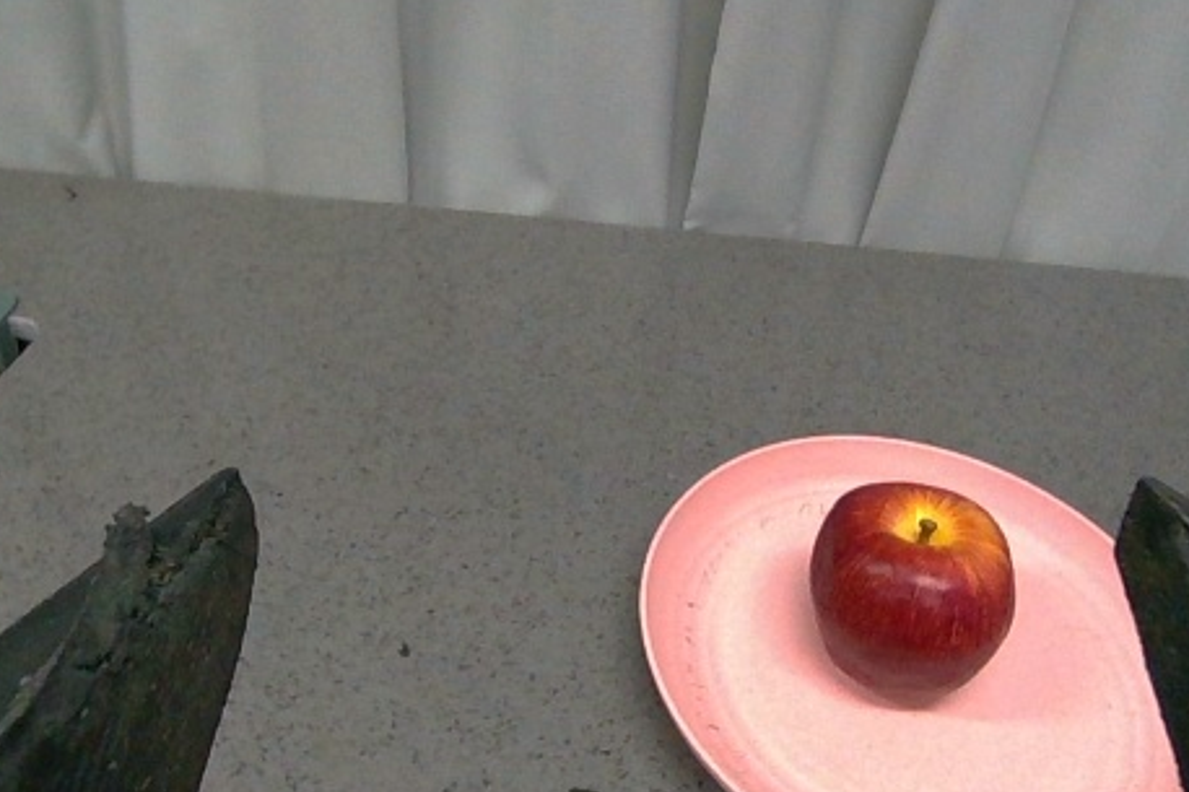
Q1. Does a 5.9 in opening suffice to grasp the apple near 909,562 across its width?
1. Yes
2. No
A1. 1

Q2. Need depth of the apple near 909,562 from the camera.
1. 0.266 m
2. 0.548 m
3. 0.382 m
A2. 3

